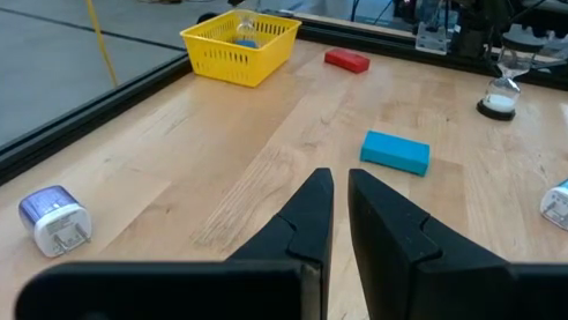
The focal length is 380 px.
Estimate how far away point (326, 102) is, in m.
0.460
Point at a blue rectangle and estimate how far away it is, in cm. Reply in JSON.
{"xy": [394, 151], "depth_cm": 34.8}
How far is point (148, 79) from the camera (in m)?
0.428
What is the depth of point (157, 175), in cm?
31.3
